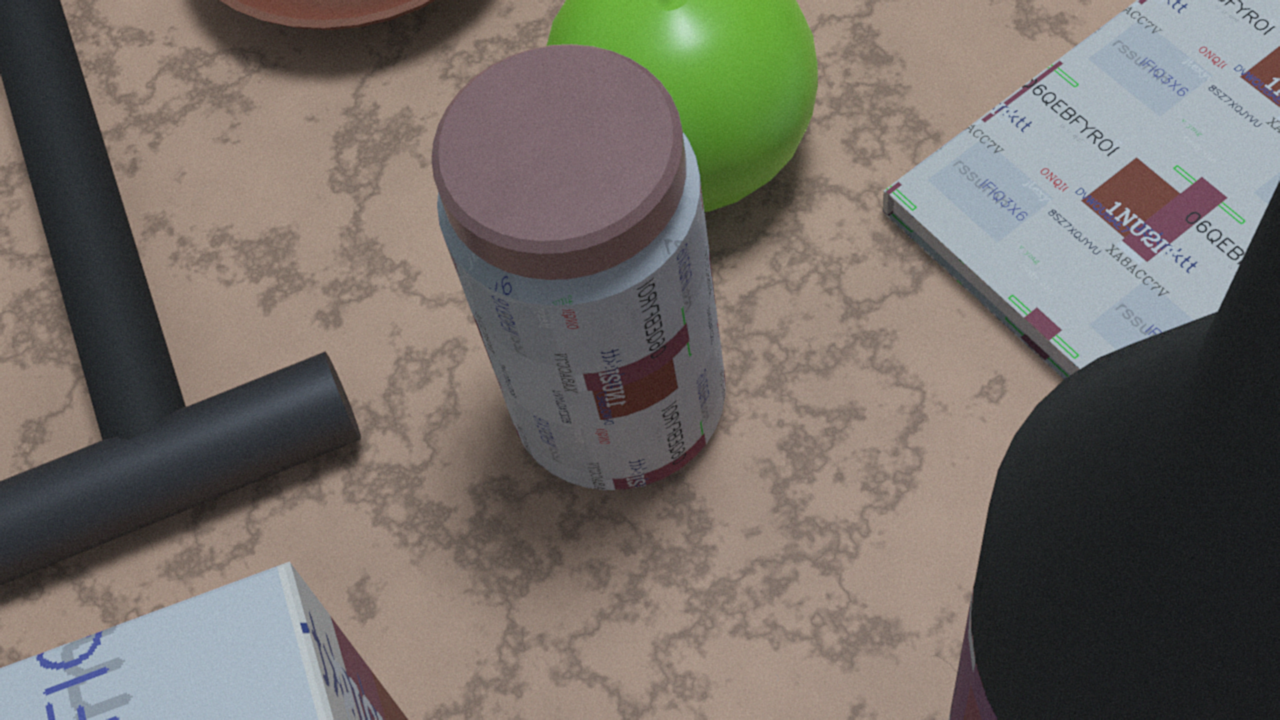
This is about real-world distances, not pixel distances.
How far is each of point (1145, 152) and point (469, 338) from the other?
203mm

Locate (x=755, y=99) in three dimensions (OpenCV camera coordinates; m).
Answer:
(0.031, -0.070, 0.470)

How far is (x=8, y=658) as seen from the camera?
478 millimetres

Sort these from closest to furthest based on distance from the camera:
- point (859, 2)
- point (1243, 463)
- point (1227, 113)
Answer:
point (1243, 463), point (1227, 113), point (859, 2)

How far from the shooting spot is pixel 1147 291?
18.95 inches

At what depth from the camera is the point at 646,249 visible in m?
0.388

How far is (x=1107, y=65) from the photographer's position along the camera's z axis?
0.518m

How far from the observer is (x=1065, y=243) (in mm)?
491

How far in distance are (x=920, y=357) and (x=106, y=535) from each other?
231 mm

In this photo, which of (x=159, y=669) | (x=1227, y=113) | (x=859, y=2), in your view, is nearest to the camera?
(x=159, y=669)

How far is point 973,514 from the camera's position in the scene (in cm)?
46.9

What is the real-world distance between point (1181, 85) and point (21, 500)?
34.9cm

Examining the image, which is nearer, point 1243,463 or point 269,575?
point 1243,463

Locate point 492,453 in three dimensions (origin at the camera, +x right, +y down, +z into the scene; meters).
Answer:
(-0.042, 0.026, 0.493)

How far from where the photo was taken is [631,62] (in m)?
0.393

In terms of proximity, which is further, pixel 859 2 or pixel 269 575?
pixel 859 2

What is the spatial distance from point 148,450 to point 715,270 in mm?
169

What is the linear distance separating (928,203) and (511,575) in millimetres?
159

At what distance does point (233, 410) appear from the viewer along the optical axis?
477mm

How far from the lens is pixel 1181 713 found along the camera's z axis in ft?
0.789

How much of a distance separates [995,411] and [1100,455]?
245 mm

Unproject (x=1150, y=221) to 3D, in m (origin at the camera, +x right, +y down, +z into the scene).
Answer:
(0.144, -0.039, 0.492)
